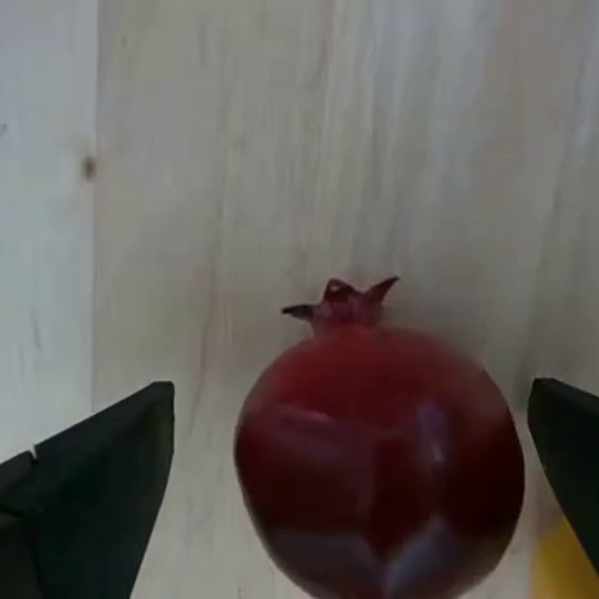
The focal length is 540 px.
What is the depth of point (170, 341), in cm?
11.8
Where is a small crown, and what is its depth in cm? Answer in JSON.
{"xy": [341, 308], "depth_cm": 10.2}
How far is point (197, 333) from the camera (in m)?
0.117
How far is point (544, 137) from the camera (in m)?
0.101
